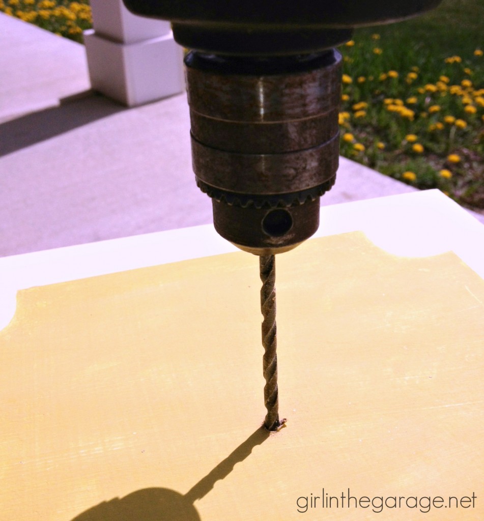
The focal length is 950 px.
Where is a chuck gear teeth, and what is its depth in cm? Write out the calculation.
Location: (265, 198)
Opposite edges: (203, 192), (330, 189)
Size in the image = √((330 − 203)² + (192 − 189)²) = 127 px
Actual size ≈ 3.1 cm
Depth = focal length × actual size / size in the image = 950 × 3.1 / 127 = 23.2 cm
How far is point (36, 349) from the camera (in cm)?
32.9
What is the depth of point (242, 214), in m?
0.235
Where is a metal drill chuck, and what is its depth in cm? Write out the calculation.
Location: (264, 143)
Opposite edges: (261, 59), (267, 254)
Size in the image = √((267 − 261)² + (254 − 59)²) = 195 px
Actual size ≈ 4.6 cm
Depth = focal length × actual size / size in the image = 950 × 4.6 / 195 = 22.4 cm
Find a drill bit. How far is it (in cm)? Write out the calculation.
Location: (269, 340)
Opposite edges: (266, 255), (273, 429)
Size in the image = √((273 − 266)² + (429 − 255)²) = 174 px
Actual size ≈ 5.0 cm
Depth = focal length × actual size / size in the image = 950 × 5.0 / 174 = 27.3 cm
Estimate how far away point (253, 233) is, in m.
0.237
